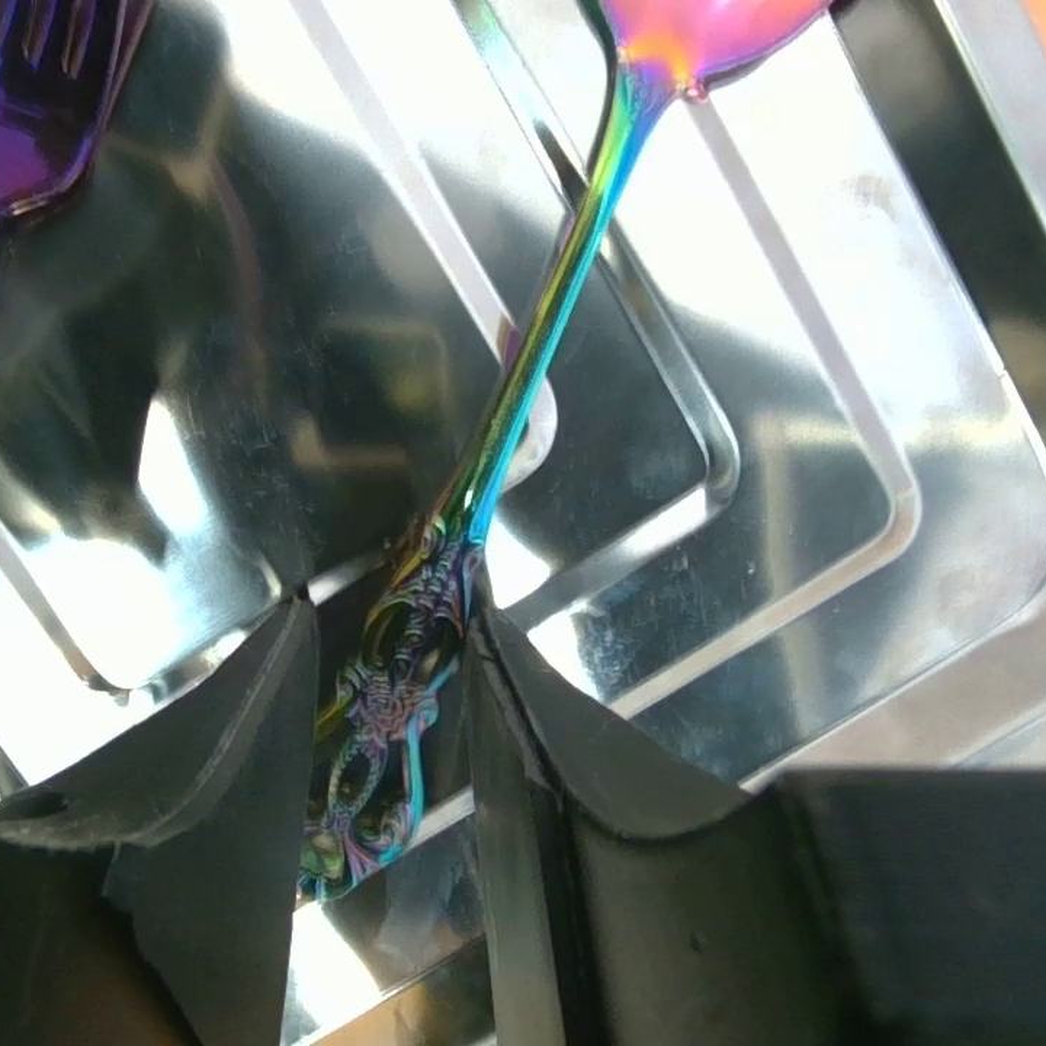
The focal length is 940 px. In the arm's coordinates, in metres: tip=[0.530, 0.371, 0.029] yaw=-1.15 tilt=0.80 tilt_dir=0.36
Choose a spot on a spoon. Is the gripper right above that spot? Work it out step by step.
Spoon: pixel (385, 677)
Spot straight below the gripper: (386, 627)
Error right in the picture ~ -0.001 m
Error up in the picture ~ -0.009 m
Picture right, in the arm's axes = (cos(yaw), sin(yaw)) = (cos(-1.15), sin(-1.15)) = (0.408, -0.913)
Picture up, in the arm's axes = (-sin(yaw), cos(yaw)) = (0.913, 0.408)
Move = error right * picture right + error up * picture up = -0.001 * (0.408, -0.913) + (-0.009) * (0.913, 0.408) = (-0.009, -0.003) m
Goal = tip + move = (0.530, 0.371) + (-0.009, -0.003) = (0.521, 0.368) m
Length of the move = sqrt((-0.009)**2 + (-0.003)**2) = 0.009 m
Lined up (within 0.02 m)? 0.009 < 0.02, so yes
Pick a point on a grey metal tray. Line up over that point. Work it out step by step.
Grey metal tray: pixel (863, 549)
Spot straight below the gripper: (386, 627)
Error right in the picture ~ 0.079 m
Error up in the picture ~ 0.011 m
Picture right, in the arm's axes = (cos(yaw), sin(yaw)) = (cos(-1.15), sin(-1.15)) = (0.408, -0.913)
Picture up, in the arm's axes = (-sin(yaw), cos(yaw)) = (0.913, 0.408)
Move = error right * picture right + error up * picture up = 0.079 * (0.408, -0.913) + 0.011 * (0.913, 0.408) = (0.042, -0.068) m
Goal = tip + move = (0.530, 0.371) + (0.042, -0.068) = (0.572, 0.303) m
Length of the move = sqrt(0.042**2 + (-0.068)**2) = 0.080 m
Lined up before moving (within 0.02 m)? 0.080 >= 0.02, so no
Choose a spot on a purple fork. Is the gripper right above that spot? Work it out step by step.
Purple fork: pixel (37, 60)
Spot straight below the gripper: (386, 627)
Error right in the picture ~ -0.052 m
Error up in the picture ~ 0.086 m
Picture right, in the arm's axes = (cos(yaw), sin(yaw)) = (cos(-1.15), sin(-1.15)) = (0.408, -0.913)
Picture up, in the arm's axes = (-sin(yaw), cos(yaw)) = (0.913, 0.408)
Move = error right * picture right + error up * picture up = -0.052 * (0.408, -0.913) + 0.086 * (0.913, 0.408) = (0.057, 0.083) m
Goal = tip + move = (0.530, 0.371) + (0.057, 0.083) = (0.587, 0.454) m
Length of the move = sqrt(0.057**2 + 0.083**2) = 0.101 m
Lined up (within 0.02 m)? 0.101 >= 0.02, so no
